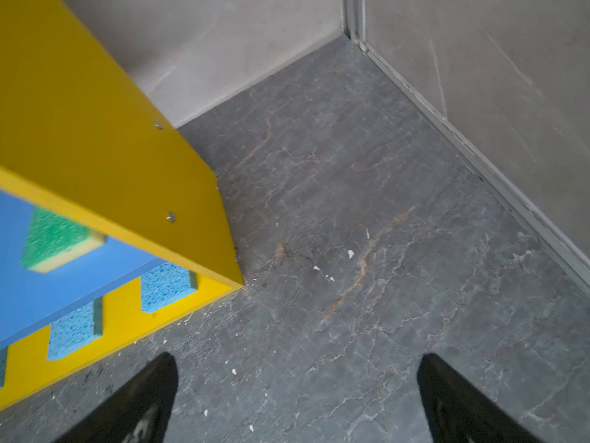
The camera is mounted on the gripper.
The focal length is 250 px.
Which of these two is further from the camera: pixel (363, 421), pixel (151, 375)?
pixel (363, 421)
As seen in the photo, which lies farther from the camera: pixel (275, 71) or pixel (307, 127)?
pixel (275, 71)
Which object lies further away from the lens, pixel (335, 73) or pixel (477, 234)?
pixel (335, 73)
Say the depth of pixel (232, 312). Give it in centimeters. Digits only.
32.9
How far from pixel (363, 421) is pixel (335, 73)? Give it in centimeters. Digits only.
48.5
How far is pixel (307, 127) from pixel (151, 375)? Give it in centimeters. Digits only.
39.8
